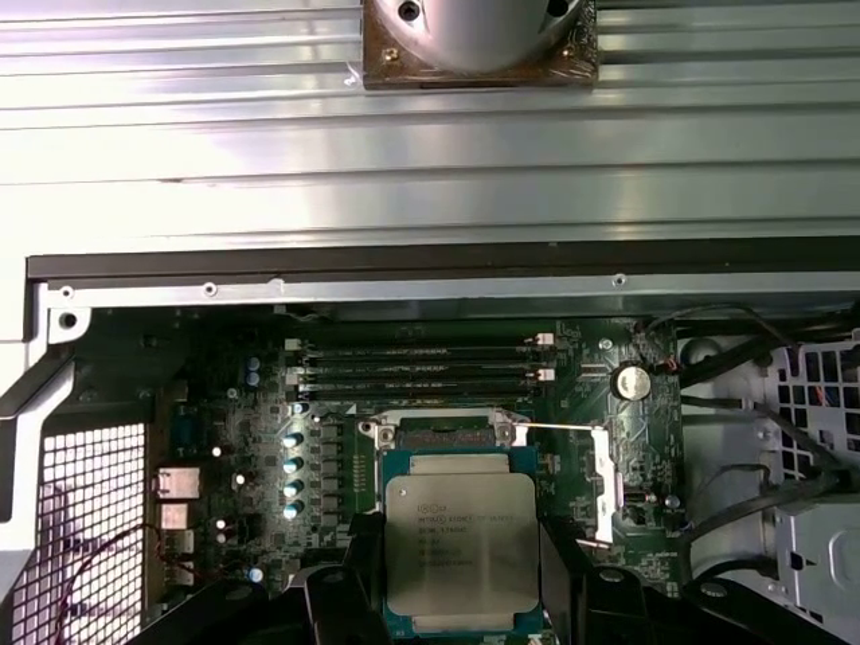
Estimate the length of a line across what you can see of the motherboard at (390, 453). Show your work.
Physical size ≈ 30.5 cm
Endpoints: (170, 452), (683, 456)
Size in pixels = √((683 - 170)² + (456 - 452)²) = 513 px
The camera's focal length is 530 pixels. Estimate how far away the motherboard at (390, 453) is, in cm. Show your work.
Distance from the camera = focal length × physical size / size in pixels = 530 × 30.5 / 513 = 31.5 cm
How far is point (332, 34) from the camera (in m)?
0.357
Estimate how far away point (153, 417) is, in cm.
29.5
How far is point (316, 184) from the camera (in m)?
0.350
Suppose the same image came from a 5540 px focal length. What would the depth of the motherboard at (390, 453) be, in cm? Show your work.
Distance from the camera = focal length × physical size / size in pixels = 5540 × 30.5 / 513 = 329.4 cm
